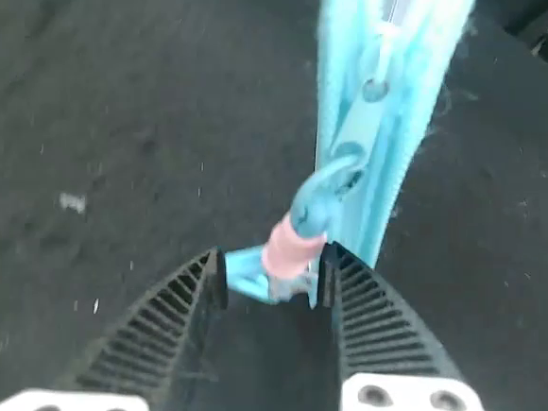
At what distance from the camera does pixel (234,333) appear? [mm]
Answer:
241 millimeters
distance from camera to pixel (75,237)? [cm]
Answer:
25 centimeters
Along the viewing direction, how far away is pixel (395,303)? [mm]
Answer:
105 millimeters
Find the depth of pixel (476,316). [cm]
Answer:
27 centimeters
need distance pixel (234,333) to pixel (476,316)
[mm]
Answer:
148 millimeters
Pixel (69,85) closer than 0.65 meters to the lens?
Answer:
yes
